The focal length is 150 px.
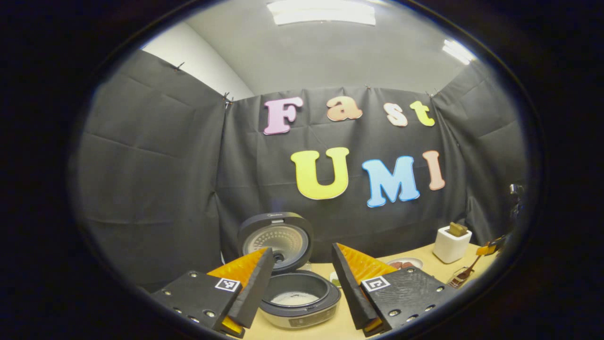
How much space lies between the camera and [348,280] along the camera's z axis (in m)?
0.077

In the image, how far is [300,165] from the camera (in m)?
0.909

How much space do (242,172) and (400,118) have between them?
1.260 meters

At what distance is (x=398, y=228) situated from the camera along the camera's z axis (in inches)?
29.33

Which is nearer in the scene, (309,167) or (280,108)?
(309,167)

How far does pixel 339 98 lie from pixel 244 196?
1072mm

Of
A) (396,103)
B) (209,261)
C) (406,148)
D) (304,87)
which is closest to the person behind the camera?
(209,261)

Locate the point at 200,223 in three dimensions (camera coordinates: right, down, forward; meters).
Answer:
(-0.626, 0.365, 0.715)

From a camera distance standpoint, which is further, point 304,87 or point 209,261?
point 304,87

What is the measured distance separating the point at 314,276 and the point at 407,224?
74.6 centimetres

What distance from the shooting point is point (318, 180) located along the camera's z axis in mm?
884

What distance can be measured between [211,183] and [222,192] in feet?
0.332

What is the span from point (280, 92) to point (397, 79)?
2.489 metres

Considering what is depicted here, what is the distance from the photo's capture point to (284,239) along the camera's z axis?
408 mm

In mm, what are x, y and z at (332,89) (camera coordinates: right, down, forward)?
(255, -790, 1082)

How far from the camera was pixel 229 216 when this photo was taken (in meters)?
0.869

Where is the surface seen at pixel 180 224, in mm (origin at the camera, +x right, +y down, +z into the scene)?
(-671, 331, 576)

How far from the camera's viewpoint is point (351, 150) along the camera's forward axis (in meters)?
0.910

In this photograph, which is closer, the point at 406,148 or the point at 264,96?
the point at 406,148

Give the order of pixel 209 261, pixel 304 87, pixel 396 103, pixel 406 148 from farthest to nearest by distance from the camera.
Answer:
pixel 304 87
pixel 396 103
pixel 406 148
pixel 209 261

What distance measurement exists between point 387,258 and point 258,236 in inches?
28.98

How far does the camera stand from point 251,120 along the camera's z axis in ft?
3.487

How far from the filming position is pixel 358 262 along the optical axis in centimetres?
10.3
